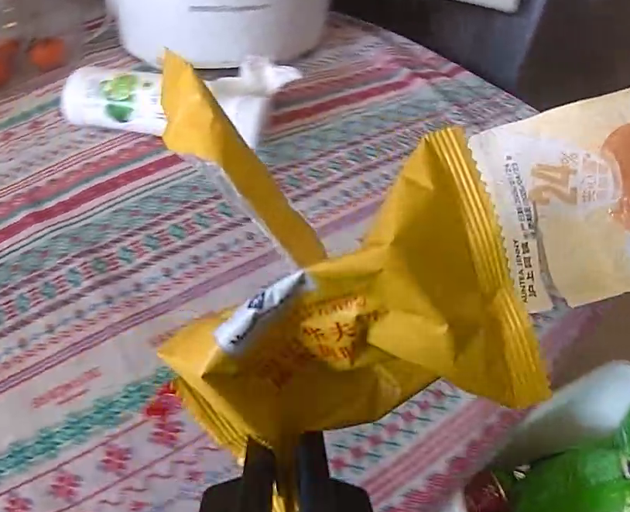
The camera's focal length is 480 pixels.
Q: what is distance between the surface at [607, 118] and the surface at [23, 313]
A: 322 millimetres
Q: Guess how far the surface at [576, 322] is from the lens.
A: 294 millimetres
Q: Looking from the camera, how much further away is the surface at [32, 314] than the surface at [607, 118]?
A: 60 millimetres
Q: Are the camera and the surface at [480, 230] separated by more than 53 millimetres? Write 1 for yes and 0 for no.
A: 1
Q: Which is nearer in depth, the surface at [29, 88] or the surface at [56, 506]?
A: the surface at [56, 506]
